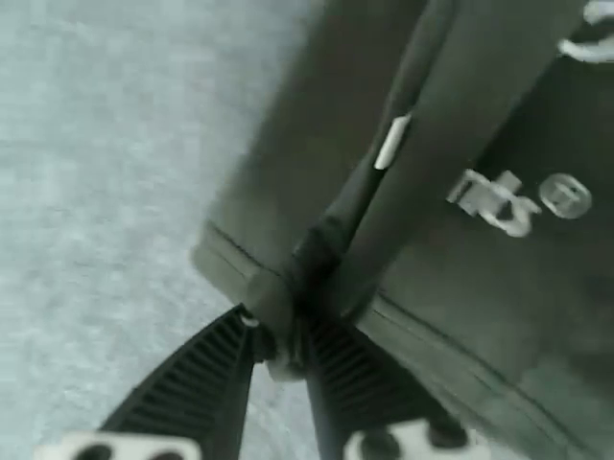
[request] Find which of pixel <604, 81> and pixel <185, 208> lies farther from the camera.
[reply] pixel <185, 208>
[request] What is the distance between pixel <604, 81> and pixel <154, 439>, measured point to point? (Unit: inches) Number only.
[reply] 5.9
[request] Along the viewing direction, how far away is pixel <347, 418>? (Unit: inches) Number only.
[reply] 3.3
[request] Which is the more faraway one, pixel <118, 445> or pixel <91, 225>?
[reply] pixel <91, 225>
